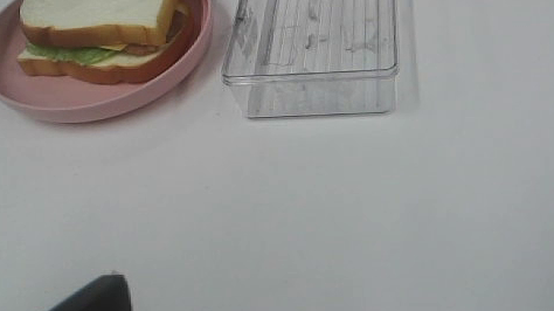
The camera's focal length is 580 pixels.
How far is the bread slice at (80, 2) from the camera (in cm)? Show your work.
Actual size ~ 13.7 cm
Endpoints: (21, 4), (177, 0)
Apparent size = sqrt((177 - 21)**2 + (4 - 0)**2) = 156 px
Depth = focal length * actual size / apparent size = 580 * 13.7 / 156 = 50.9 cm
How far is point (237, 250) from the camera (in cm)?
39.1
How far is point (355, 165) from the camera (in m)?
0.427
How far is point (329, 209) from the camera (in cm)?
40.5
